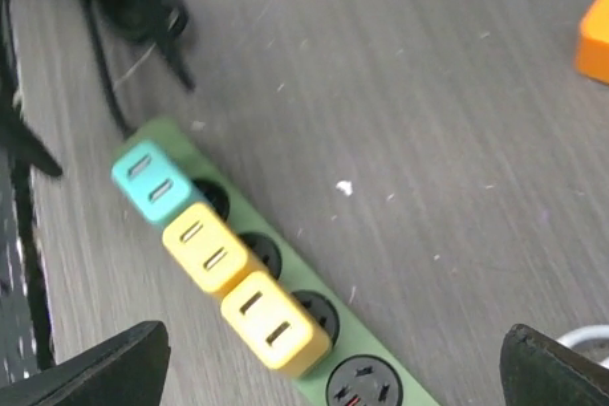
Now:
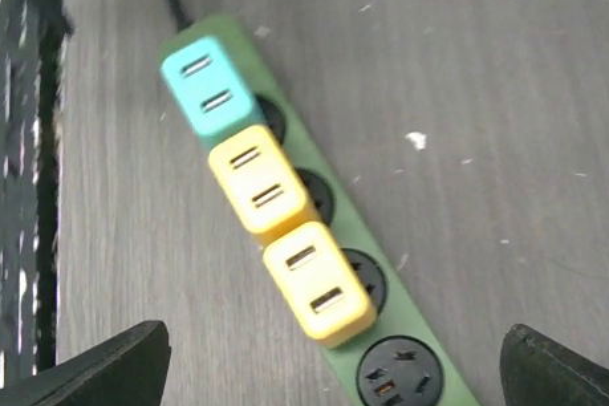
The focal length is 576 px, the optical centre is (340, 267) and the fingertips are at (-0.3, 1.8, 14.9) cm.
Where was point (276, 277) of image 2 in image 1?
[233, 324]
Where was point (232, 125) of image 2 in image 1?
[177, 207]
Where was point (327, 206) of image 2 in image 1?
[274, 259]
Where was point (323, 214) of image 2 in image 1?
[271, 266]
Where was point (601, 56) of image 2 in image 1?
[485, 85]
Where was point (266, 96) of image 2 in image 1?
[207, 178]
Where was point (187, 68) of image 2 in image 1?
[133, 169]
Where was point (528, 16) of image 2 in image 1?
[418, 65]
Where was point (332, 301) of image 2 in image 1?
[283, 334]
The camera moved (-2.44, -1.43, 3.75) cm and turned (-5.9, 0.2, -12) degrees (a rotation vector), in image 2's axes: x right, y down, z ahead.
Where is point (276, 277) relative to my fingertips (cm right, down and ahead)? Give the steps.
Match in image 1: (233, 324)
Lens distortion: small
Corrected for the turn = (233, 324) rotated by (5.9, -0.2, 12) degrees = (228, 241)
Shift in x = 228 − 276 = -48 px
Pixels from centre = 228 − 340 = -112 px
Depth = (focal length × move right − pixels from centre × move ahead) / shift = (576 × (-2.44) − (-112) × 3.75) / (-48) = (-1405.44 − (-420)) / (-48) = -985.44 / (-48) = 20.5 cm
Right of the camera = (x − centre x) × depth / focal length = (276 − 340) × 20.5 / 576 = -2.3 cm
Down from the camera = (y − centre y) × depth / focal length = (277 − 267) × 20.5 / 576 = 0.4 cm
Offset = (right, down, depth) − fingertips = (-2.3, 0.4, 20.5) − (-0.3, 1.8, 14.9) = (-2.0, -1.4, 5.6) cm
Is that point where the fingertips would close? no
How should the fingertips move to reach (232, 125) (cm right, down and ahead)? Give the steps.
Match in image 1: (177, 207)
Lens distortion: small
Corrected for the turn = (177, 207) rotated by (5.9, -0.2, 12) degrees = (194, 113)
Shift in x = 194 − 232 = -38 px
Pixels from centre = 194 − 340 = -146 px
Depth = (focal length × move right − pixels from centre × move ahead) / shift = (576 × (-2.44) − (-146) × 3.75) / (-38) = (-1405.44 − (-547.5)) / (-38) = -857.94 / (-38) = 22.6 cm
Right of the camera = (x − centre x) × depth / focal length = (232 − 340) × 22.6 / 576 = -4.2 cm
Down from the camera = (y − centre y) × depth / focal length = (125 − 267) × 22.6 / 576 = -5.6 cm
Offset = (right, down, depth) − fingertips = (-4.2, -5.6, 22.6) − (-0.3, 1.8, 14.9) = (-3.9, -7.4, 7.7) cm
Is that point where the fingertips would close? no
